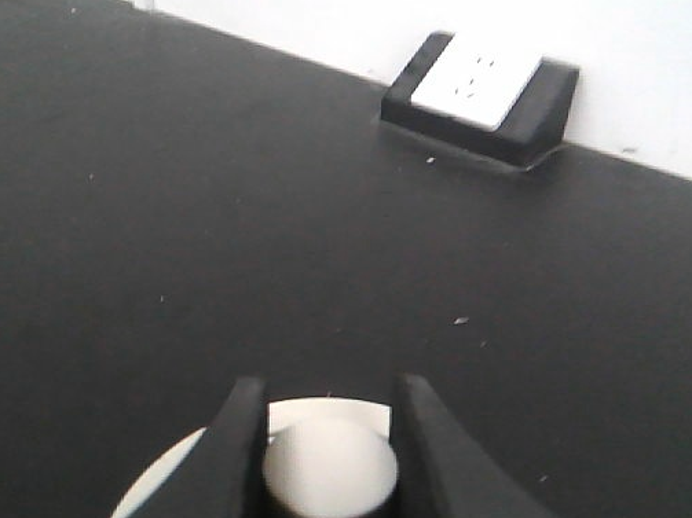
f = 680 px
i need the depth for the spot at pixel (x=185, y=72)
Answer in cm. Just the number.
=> 70.2
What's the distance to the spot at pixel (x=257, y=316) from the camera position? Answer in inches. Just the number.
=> 15.0
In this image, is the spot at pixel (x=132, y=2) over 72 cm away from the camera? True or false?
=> true
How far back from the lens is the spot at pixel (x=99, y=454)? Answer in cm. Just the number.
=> 29.3
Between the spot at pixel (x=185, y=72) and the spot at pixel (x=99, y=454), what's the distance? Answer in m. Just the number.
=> 0.498
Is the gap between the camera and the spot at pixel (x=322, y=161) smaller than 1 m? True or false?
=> true
